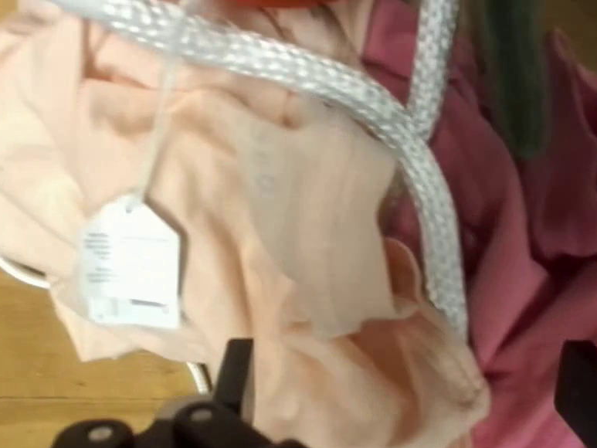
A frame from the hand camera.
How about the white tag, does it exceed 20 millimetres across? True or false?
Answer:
True.
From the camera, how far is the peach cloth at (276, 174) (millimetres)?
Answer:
185 millimetres.
